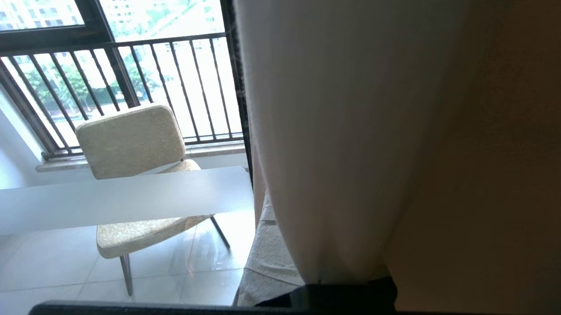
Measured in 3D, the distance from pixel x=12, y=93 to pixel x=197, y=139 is 1.1 meters.
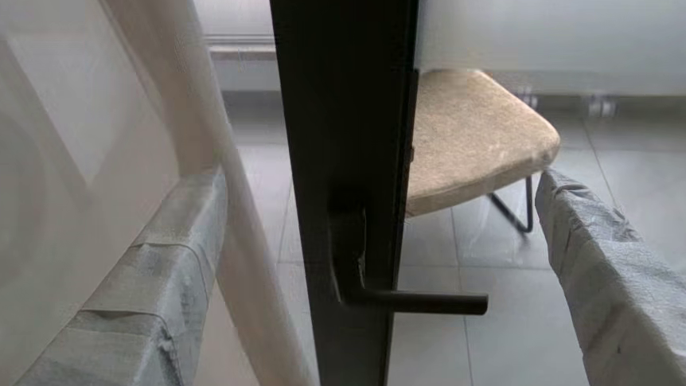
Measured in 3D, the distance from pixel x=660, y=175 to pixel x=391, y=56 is 1.8 meters.
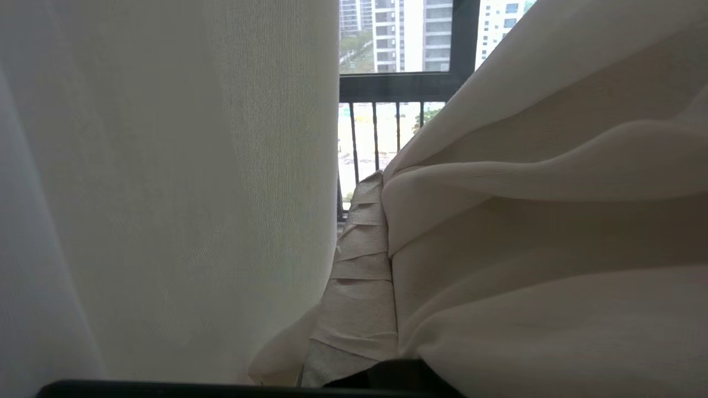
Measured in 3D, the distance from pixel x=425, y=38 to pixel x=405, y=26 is 0.1 meters.
